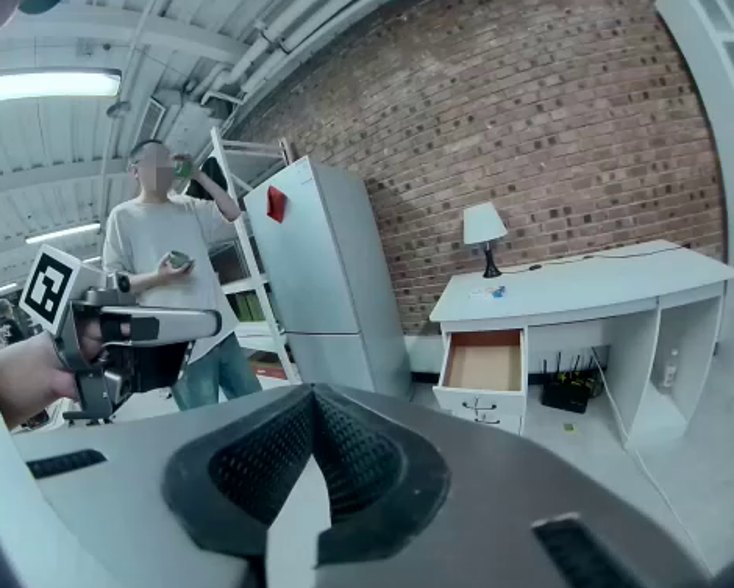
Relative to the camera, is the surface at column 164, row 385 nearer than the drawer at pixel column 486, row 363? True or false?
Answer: True
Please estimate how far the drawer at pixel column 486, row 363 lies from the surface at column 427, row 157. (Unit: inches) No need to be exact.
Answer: ~44 inches
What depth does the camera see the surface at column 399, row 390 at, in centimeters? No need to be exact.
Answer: ~150 centimeters
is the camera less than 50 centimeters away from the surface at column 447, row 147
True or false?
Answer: False
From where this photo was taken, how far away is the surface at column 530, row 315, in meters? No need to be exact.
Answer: ~0.75 meters
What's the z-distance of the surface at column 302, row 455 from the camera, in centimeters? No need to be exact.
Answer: ~10 centimeters
